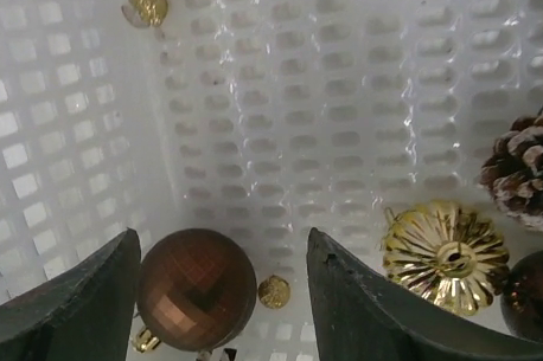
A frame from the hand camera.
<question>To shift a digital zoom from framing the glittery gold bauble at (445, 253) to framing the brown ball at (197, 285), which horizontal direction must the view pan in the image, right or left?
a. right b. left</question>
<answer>b</answer>
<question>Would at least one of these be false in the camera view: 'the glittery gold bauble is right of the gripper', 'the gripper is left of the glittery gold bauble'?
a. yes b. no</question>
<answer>b</answer>
